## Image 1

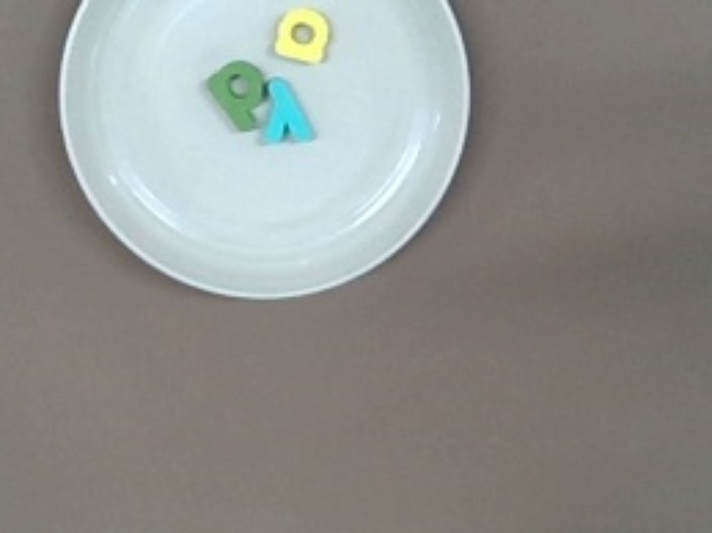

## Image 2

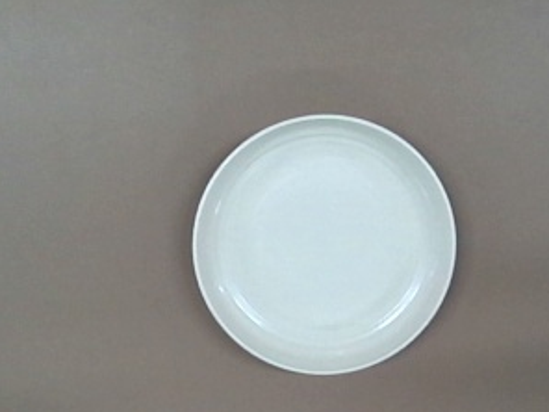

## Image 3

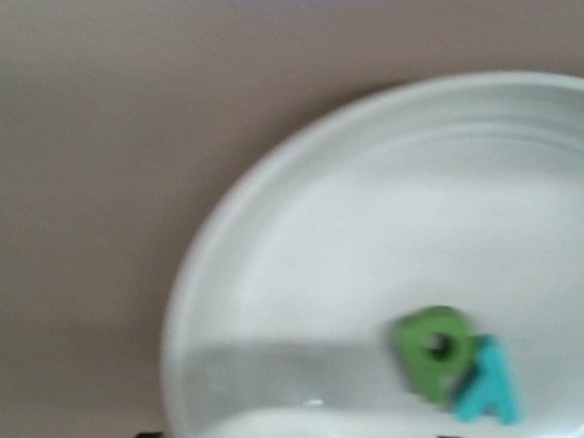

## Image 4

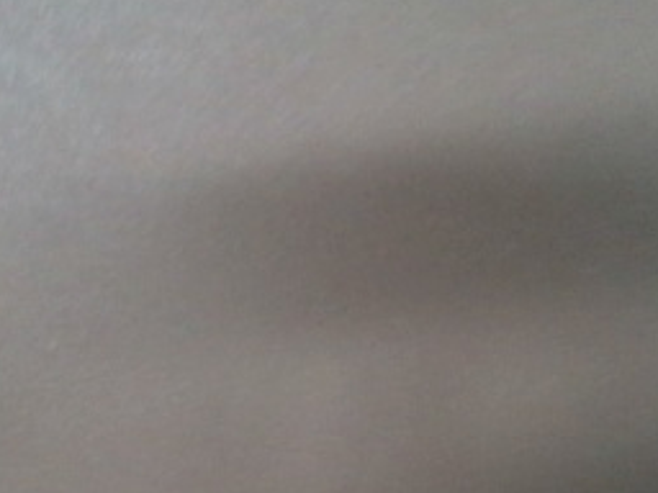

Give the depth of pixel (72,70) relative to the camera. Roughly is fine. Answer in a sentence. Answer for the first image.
As far as I can tell, pixel (72,70) is 50 centimeters from the camera.
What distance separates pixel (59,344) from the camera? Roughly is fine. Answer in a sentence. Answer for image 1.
From the lens, pixel (59,344) is about 56 centimeters away.
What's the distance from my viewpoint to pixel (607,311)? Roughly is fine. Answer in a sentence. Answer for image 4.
The range from the camera to pixel (607,311) is 17 centimeters.
